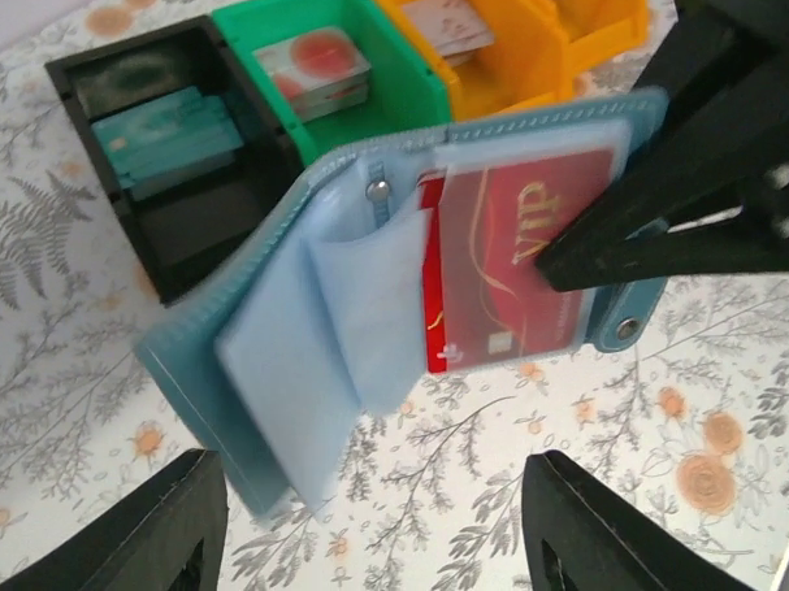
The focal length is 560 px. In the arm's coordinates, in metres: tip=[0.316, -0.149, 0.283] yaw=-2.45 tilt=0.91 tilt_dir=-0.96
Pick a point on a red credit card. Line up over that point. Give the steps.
Red credit card: at (507, 207)
Where the gripper would land: (332, 541)
Error right in the image ≈ 0.040 m
Error up in the image ≈ 0.077 m
Image right, in the arm's axes = (cos(yaw), sin(yaw)) = (cos(-2.45), sin(-2.45)) = (-0.770, -0.638)
Image up, in the arm's axes = (-sin(yaw), cos(yaw)) = (0.638, -0.770)
Move = error right × image right + error up × image up = 0.040 × (-0.770, -0.638) + 0.077 × (0.638, -0.770) = (0.018, -0.085) m
New position = tip + move = (0.316, -0.149) + (0.018, -0.085) = (0.334, -0.234) m
Length of the move = √(0.018² + (-0.085)²) = 0.087 m
Lined up before moving (within 0.02 m)? 0.087 ≥ 0.02, so no
